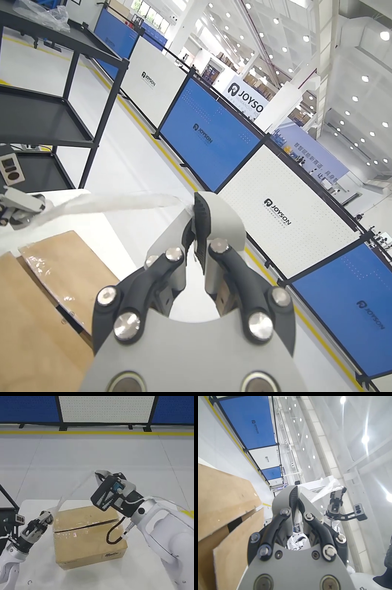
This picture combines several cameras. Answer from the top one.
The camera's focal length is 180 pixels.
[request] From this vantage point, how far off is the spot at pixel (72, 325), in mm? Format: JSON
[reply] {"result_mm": 312}
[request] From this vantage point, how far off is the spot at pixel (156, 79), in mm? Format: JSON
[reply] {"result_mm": 2680}
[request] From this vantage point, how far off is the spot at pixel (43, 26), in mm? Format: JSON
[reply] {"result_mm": 418}
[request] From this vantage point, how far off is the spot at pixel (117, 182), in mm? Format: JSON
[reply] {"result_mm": 1608}
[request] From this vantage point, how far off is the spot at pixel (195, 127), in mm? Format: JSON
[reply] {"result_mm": 2400}
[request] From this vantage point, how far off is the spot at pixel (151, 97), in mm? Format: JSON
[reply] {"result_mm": 2752}
